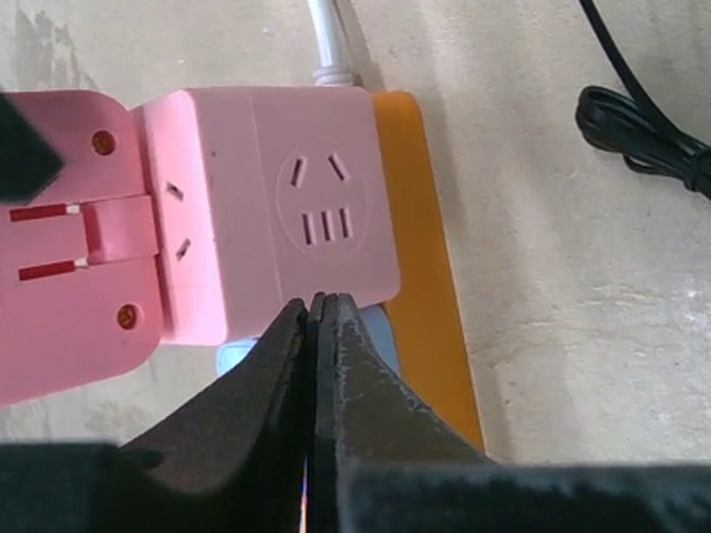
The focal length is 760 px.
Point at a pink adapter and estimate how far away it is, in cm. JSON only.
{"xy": [209, 214], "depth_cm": 17.1}
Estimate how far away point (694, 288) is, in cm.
18.6
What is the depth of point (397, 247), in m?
0.223
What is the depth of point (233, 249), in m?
0.175
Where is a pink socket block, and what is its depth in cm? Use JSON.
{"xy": [265, 152], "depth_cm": 18.2}
